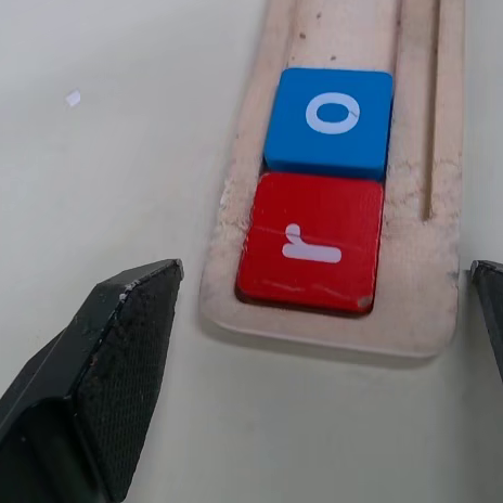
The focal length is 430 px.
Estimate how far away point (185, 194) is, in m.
0.116
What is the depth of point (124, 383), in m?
0.071
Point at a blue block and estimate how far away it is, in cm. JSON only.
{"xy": [330, 115], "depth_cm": 10.8}
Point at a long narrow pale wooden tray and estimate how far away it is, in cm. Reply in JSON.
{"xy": [400, 28], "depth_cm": 12.3}
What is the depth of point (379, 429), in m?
0.090
